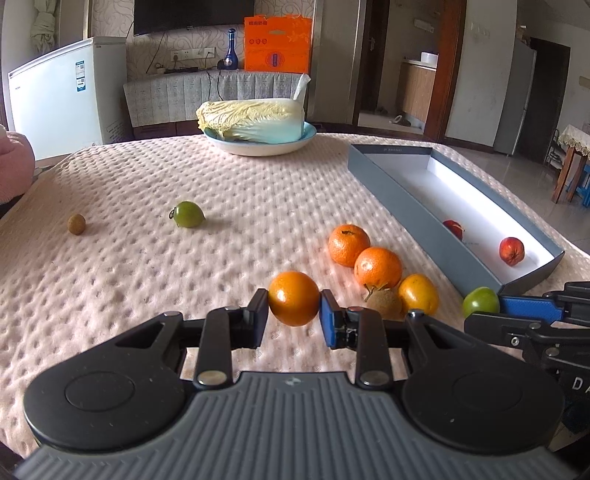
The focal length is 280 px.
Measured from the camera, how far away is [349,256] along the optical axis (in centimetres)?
23.1

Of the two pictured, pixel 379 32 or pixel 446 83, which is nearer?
pixel 446 83

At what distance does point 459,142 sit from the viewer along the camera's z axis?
240.7 cm

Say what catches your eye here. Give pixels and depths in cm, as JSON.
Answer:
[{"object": "bowl", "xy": [258, 148], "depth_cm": 39.9}, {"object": "orange tomato", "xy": [294, 298], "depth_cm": 14.3}, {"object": "small brown fruit", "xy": [76, 224], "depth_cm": 24.2}, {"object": "quilted counter", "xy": [184, 281], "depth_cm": 21.4}, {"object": "cabbage", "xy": [254, 118], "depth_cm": 43.0}]

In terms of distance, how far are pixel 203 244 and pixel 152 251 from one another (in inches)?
2.01

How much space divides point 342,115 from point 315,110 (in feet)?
0.776

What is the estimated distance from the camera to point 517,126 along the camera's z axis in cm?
236.2

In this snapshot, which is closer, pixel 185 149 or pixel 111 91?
pixel 185 149

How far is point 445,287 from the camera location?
22.4 centimetres

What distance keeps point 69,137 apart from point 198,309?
1.868 m

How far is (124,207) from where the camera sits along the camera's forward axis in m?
0.295

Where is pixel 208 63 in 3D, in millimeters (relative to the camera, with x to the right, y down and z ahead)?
(-647, -1262, 1727)

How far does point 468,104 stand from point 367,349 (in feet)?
9.867

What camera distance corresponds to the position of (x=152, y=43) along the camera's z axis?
59.91 inches

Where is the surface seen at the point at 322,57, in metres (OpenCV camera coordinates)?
(0.213, -1.325, 1.796)

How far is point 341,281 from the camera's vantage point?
228mm

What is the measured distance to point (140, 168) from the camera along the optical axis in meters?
0.386

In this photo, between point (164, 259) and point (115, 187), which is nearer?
point (164, 259)
